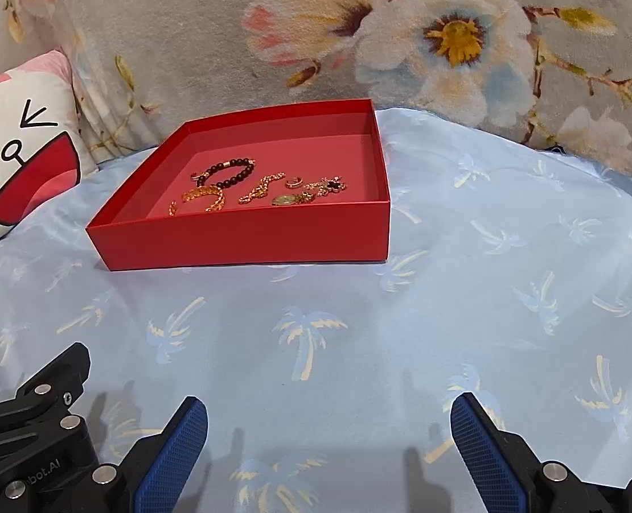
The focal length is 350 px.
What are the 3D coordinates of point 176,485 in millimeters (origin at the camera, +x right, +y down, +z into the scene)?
(-39, 60, 74)

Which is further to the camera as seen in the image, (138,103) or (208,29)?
(138,103)

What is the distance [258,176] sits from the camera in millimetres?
370

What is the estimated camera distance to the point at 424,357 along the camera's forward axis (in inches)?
7.02

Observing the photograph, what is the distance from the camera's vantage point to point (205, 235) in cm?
24.3

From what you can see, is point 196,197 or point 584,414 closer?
point 584,414

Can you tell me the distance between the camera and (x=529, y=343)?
178 millimetres

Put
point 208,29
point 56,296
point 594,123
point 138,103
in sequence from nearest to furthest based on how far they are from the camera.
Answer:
point 56,296, point 594,123, point 208,29, point 138,103

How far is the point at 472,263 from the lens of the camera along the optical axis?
0.794 ft

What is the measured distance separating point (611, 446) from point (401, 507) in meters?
0.118

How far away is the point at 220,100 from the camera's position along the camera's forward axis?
47.9 centimetres

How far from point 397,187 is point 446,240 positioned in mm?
87

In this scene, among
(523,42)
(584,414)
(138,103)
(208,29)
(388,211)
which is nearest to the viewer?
(584,414)

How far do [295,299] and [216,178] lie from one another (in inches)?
8.61

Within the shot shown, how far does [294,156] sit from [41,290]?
306 millimetres

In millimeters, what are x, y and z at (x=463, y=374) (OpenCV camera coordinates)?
(78, 60, 166)

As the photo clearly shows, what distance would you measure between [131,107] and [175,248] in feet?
1.332

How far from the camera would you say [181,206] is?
1.129 feet

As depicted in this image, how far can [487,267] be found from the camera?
237 millimetres

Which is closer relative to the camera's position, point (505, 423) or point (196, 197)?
point (505, 423)

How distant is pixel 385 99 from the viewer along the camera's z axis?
1.382 feet

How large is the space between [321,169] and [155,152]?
0.188 m

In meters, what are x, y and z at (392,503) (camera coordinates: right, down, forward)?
(0.031, 0.098, 0.114)
